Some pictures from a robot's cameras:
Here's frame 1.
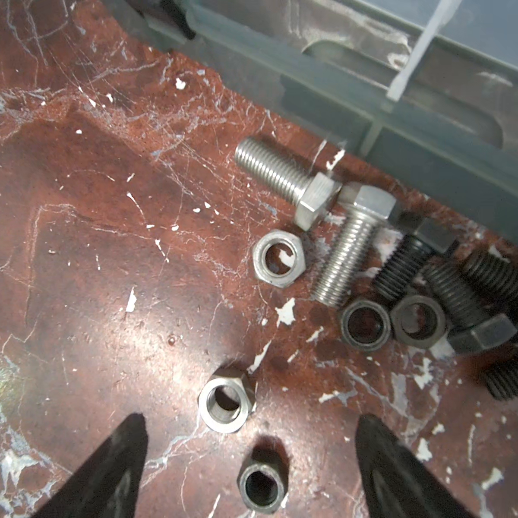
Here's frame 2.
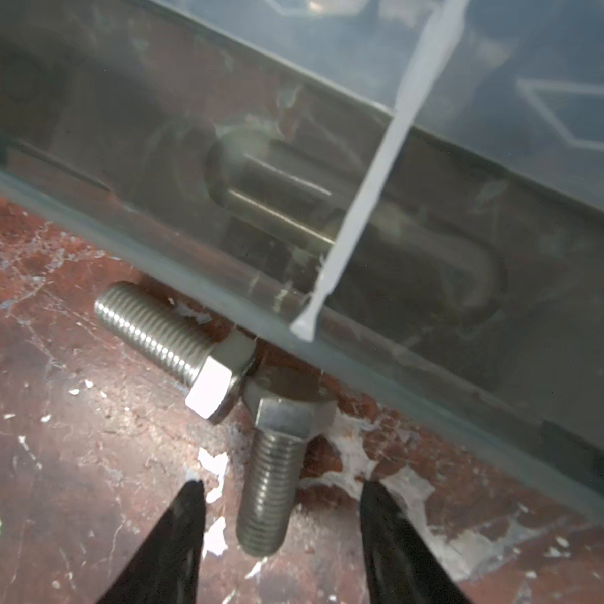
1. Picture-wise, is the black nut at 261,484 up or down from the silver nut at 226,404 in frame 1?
down
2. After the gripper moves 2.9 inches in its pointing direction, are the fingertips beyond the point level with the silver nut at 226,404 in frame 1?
yep
